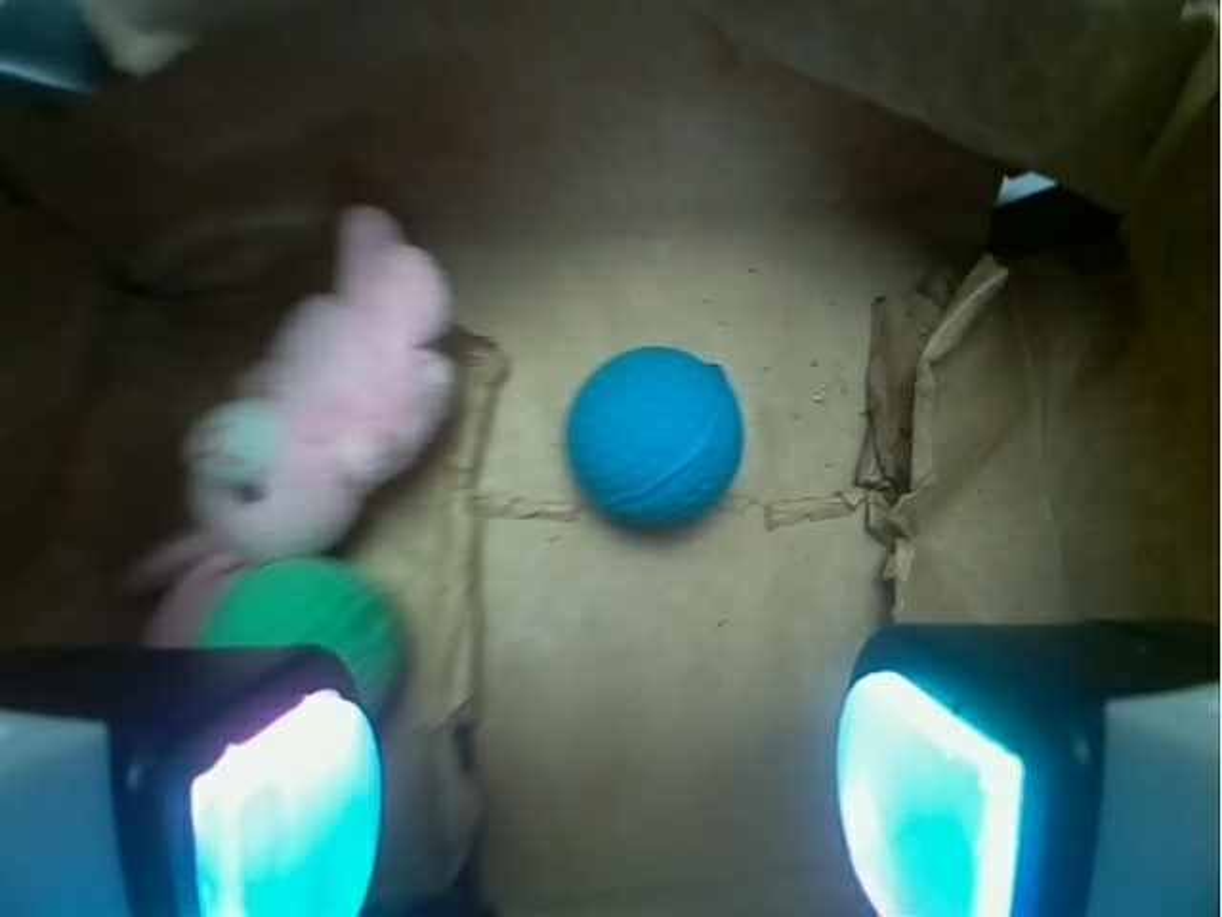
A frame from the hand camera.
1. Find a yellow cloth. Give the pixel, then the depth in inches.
Not in this picture
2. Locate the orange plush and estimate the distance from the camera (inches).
Can't see any orange plush
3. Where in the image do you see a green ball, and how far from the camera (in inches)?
column 306, row 618, 4.8 inches
